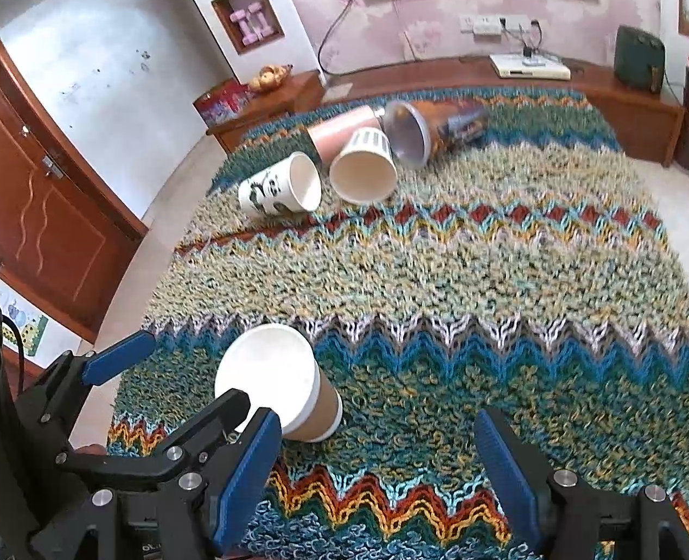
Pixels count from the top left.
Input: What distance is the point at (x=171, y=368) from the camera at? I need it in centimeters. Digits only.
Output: 34.8
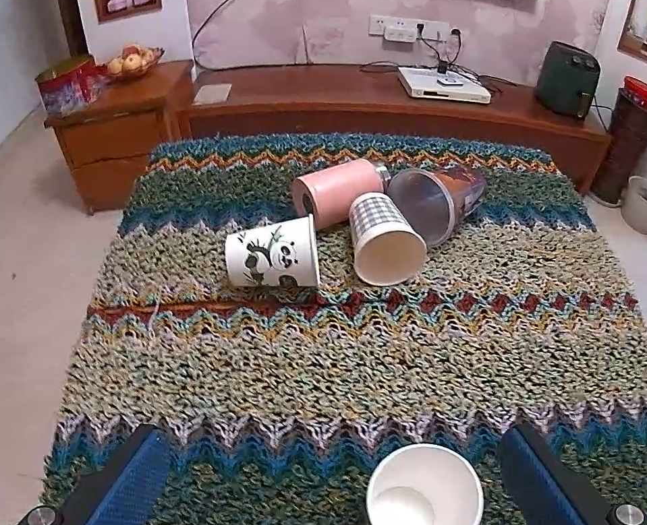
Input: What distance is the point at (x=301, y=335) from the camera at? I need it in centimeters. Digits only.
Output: 38.6
